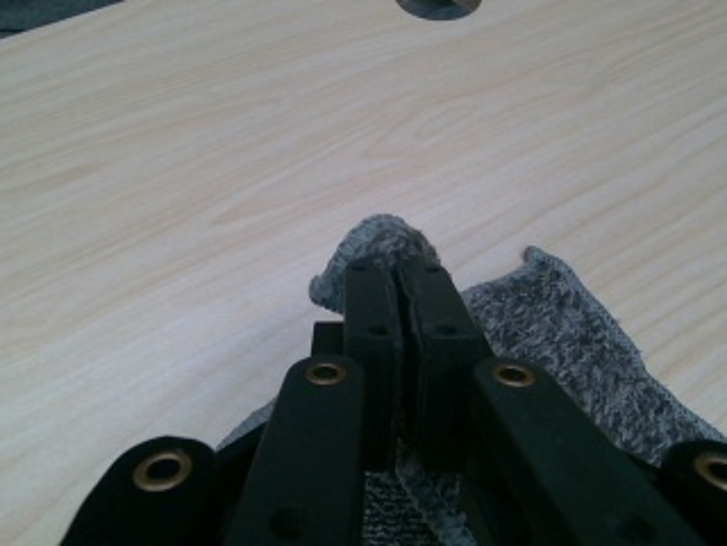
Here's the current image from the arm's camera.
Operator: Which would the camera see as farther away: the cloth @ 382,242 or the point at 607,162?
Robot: the point at 607,162
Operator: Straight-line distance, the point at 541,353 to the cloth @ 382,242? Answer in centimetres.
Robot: 9 centimetres
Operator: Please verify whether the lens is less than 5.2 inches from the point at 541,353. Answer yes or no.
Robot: no
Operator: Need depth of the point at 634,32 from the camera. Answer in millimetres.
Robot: 265 millimetres
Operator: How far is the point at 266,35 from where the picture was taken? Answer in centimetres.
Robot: 26 centimetres
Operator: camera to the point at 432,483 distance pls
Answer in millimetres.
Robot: 87 millimetres
